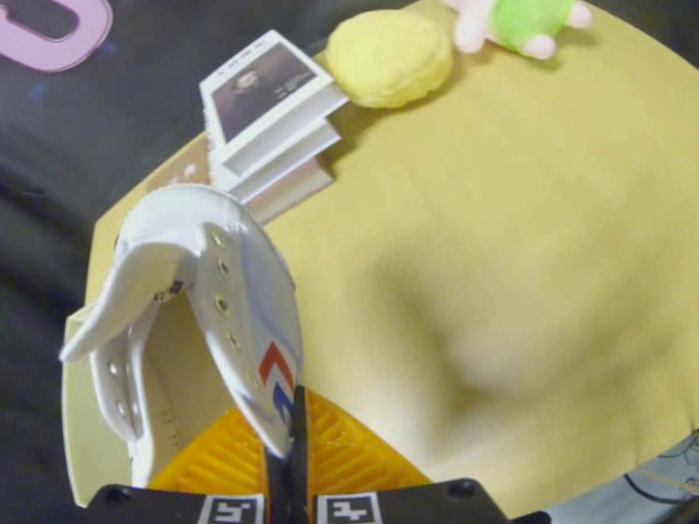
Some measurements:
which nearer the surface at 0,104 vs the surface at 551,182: The surface at 551,182
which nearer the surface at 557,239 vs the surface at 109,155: The surface at 557,239
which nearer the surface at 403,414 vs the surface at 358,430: The surface at 358,430
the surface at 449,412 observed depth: 32.1 cm
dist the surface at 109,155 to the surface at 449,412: 95.9 cm
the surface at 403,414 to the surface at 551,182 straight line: 30.5 cm
